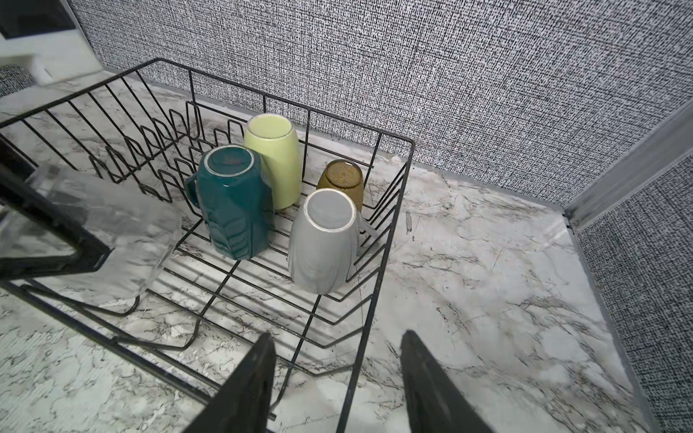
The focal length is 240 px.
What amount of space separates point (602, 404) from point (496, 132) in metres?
0.393

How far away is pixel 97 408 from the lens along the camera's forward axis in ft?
0.730

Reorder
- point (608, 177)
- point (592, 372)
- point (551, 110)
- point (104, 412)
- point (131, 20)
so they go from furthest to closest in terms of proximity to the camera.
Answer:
1. point (131, 20)
2. point (608, 177)
3. point (551, 110)
4. point (592, 372)
5. point (104, 412)

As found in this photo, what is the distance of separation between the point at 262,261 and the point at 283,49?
1.312ft

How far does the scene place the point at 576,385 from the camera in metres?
0.285

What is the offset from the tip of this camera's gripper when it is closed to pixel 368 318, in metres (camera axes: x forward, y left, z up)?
(0.093, -0.026, -0.030)

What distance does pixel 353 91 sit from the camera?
500 mm

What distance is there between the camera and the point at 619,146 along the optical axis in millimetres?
419

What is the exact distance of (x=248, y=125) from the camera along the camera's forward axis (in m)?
0.299

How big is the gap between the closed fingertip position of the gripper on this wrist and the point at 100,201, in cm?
17.7

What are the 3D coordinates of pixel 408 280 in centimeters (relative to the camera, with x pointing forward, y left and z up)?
(34.2, -10.2, -9.6)

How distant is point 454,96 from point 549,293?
0.339 meters

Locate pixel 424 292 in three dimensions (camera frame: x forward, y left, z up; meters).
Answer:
(0.334, -0.121, -0.109)

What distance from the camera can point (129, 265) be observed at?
0.170 m

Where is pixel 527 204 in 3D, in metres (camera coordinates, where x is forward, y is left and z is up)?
(0.475, -0.375, 0.007)

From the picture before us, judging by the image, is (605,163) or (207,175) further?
(605,163)

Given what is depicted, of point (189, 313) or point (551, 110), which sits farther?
point (551, 110)

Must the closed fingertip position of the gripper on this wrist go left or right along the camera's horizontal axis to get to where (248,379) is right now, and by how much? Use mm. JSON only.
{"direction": "left", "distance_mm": 24}

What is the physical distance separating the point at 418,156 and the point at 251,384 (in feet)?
1.765

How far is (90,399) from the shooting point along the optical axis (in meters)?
0.226

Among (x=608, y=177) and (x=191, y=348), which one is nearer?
(x=191, y=348)

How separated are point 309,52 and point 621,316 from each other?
2.251 feet

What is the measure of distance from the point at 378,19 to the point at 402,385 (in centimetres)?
50.3

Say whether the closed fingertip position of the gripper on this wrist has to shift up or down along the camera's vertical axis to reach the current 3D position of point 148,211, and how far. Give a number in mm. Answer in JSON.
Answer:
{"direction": "up", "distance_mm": 48}

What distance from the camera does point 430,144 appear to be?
0.518 meters

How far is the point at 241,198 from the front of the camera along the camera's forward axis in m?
0.241

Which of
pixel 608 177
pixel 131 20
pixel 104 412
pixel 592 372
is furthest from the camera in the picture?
pixel 131 20
